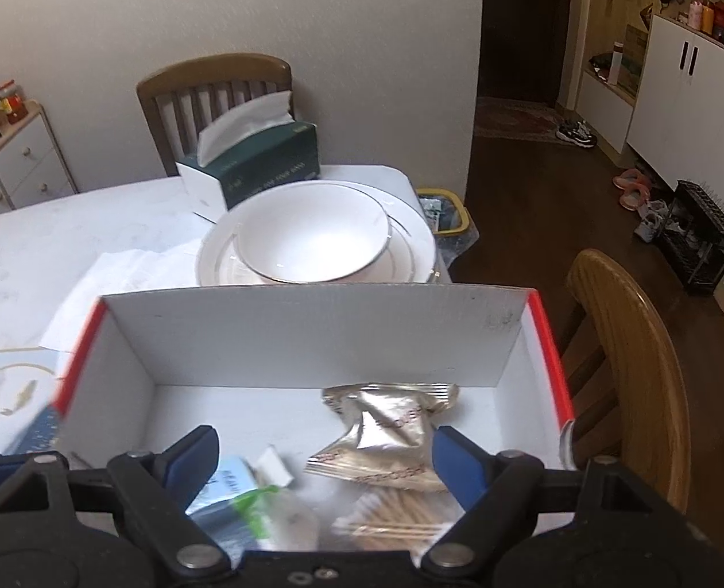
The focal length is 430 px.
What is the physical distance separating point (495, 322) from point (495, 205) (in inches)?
65.46

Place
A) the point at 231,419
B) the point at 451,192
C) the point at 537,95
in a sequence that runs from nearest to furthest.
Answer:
the point at 231,419 → the point at 451,192 → the point at 537,95

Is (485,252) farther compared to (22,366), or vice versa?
(485,252)

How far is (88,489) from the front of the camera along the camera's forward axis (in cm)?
6.8

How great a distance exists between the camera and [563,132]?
228.3cm

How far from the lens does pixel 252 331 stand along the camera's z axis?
10.61 inches

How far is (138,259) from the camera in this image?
1.394ft

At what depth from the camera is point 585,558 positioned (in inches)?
1.98

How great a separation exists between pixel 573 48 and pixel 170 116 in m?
2.516

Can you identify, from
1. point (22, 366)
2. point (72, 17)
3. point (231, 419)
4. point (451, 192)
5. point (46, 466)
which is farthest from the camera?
point (451, 192)

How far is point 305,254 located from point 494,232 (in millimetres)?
1455

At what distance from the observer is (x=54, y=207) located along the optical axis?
0.541 m

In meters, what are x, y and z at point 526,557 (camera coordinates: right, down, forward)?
(0.026, 0.038, 0.052)

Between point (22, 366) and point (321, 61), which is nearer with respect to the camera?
point (22, 366)

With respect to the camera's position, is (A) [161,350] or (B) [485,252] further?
(B) [485,252]

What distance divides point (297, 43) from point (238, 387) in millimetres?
988

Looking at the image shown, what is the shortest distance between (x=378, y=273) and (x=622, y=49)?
2.559 m

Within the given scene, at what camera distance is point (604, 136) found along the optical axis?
7.192 feet

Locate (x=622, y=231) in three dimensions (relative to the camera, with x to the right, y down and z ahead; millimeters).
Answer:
(1207, -314, 1704)

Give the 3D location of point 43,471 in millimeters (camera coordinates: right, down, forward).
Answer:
(-69, 37, 68)

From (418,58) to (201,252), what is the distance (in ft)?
3.117

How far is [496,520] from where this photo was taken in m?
0.064

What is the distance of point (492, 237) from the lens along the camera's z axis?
5.367 ft
